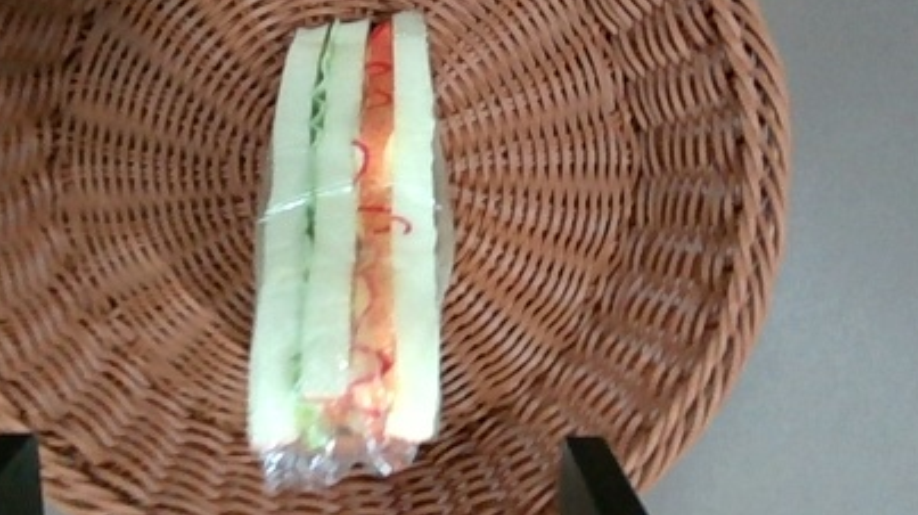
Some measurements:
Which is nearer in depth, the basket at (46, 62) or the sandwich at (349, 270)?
sandwich

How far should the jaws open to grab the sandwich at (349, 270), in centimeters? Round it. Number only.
5

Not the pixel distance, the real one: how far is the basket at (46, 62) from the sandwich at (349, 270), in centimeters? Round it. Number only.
15

